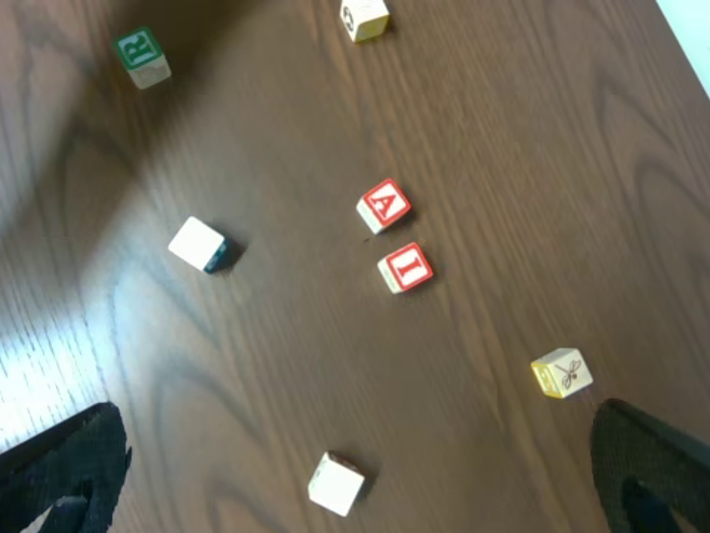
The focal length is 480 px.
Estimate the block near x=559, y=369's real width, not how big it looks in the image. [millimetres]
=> 40 millimetres.
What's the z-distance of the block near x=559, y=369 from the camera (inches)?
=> 15.1 inches.
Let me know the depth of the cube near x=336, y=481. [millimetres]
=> 348 millimetres.
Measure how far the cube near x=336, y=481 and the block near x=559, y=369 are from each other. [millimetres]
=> 196 millimetres.
